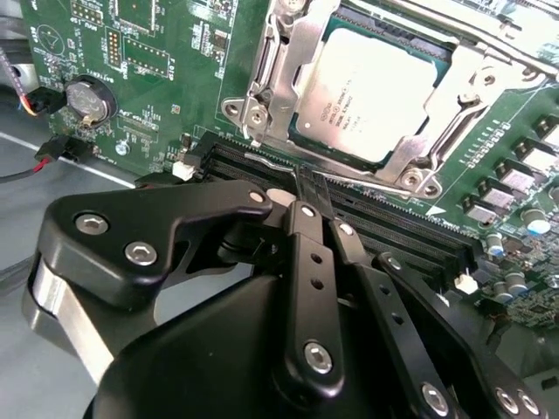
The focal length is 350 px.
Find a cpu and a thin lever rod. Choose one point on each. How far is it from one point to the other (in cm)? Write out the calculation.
Cpu: pixel (366, 96), depth ≈ 12.3 cm
Thin lever rod: pixel (267, 161), depth ≈ 15.9 cm
Gap in the image plane ≈ 4.1 cm
Depth gap = 15.9 - 12.3 = 3.6 cm
Straight-line distance = sqrt(gap in the image plane^2 + depth gap^2) = sqrt(4.1^2 + 3.6^2) = 5.5 cm
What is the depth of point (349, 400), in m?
0.066
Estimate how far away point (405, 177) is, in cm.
14.3
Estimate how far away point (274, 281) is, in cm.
9.0
